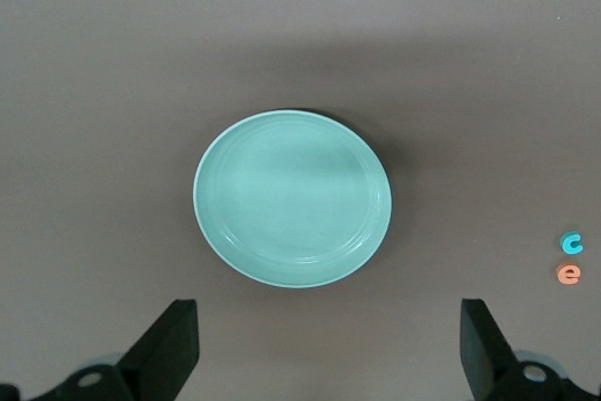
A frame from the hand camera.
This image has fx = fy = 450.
(1) What's the approach-axis offset to the green plate at (292, 198) from the fingertips (inches)? Round it. Answer in a sentence.
Solution: The green plate at (292, 198) is 12 inches ahead.
(2) Which way is the green plate at (292, 198) from the fingertips, left or right, and how far (inches)? Round it. Tell me briefly.
Solution: Something like 2 inches left.
